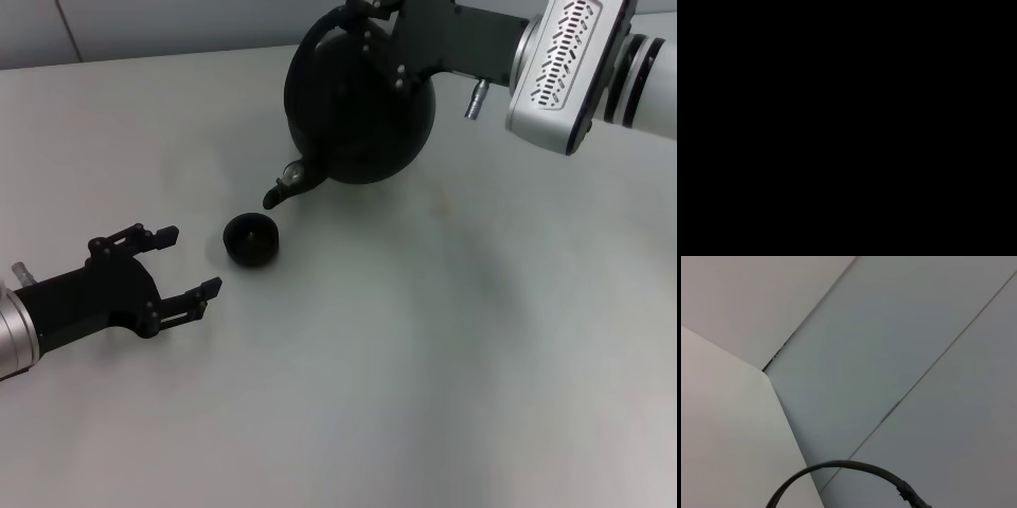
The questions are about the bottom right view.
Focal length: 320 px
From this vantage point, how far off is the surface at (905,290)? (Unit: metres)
0.626

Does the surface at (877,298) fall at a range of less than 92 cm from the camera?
yes

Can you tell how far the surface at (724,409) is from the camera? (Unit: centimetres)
53.6

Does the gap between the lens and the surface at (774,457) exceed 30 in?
no

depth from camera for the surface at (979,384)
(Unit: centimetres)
44.8

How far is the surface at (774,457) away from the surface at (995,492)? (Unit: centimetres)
33.1

